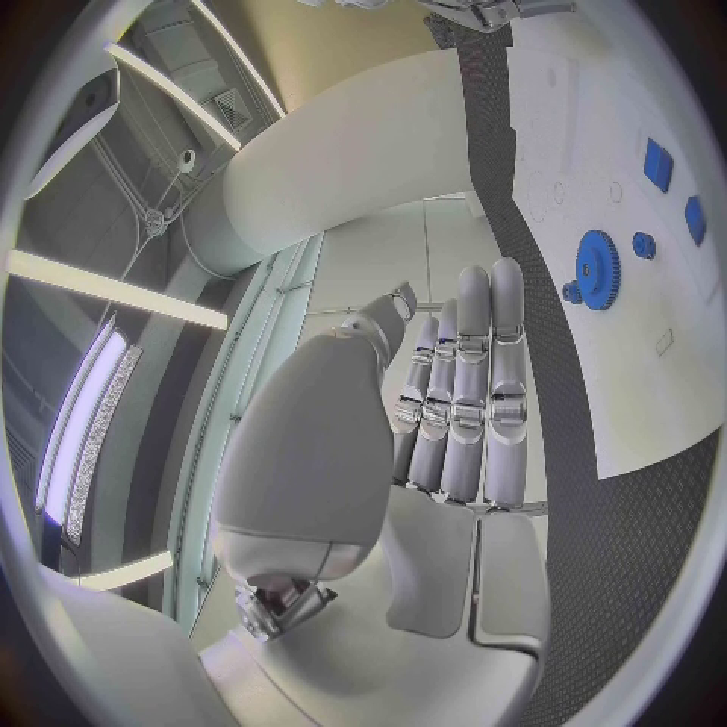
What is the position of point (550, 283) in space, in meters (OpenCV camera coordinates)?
(0.272, -0.098, 0.228)

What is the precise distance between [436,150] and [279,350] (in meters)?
1.62

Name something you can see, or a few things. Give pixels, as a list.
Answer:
- gear (597, 271)

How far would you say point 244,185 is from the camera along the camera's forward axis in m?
1.07

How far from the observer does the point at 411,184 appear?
1018mm

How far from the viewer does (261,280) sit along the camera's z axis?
69.42 inches

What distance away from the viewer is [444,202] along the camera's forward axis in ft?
4.93

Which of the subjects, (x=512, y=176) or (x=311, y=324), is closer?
(x=512, y=176)

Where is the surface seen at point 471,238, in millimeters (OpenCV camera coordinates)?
(752, -739, 1283)

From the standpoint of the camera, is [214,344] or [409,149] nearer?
[409,149]

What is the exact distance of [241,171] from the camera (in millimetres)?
1011

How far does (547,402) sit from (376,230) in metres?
1.64

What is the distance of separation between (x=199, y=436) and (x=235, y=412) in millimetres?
356

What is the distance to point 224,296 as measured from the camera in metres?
1.72

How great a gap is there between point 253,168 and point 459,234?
58.10 inches

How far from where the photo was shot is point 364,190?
3.579 ft

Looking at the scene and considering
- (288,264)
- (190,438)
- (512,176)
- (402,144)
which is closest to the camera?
(512,176)

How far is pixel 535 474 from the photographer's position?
26.91 inches
